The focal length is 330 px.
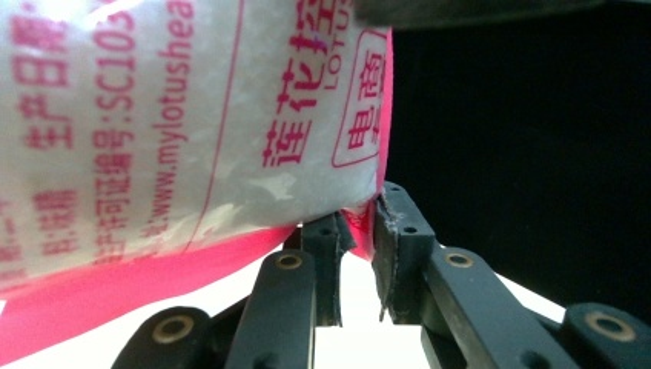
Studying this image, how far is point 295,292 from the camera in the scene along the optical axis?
0.061 metres

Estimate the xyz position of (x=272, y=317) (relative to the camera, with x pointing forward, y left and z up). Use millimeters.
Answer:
(55, 9, -22)

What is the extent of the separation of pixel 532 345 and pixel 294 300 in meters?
0.037

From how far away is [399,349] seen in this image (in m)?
0.196

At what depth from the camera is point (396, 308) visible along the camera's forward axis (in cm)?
8.0

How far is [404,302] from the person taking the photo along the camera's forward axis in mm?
79

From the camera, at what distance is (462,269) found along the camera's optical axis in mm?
67

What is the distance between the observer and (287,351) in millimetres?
48

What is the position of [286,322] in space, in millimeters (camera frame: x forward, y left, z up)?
(54, 6, -22)

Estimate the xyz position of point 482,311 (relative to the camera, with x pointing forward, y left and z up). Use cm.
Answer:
(5.5, -2.6, -2.1)

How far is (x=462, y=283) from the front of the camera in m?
0.063

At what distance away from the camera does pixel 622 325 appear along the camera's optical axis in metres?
0.054

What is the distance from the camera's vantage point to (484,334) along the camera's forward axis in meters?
0.050
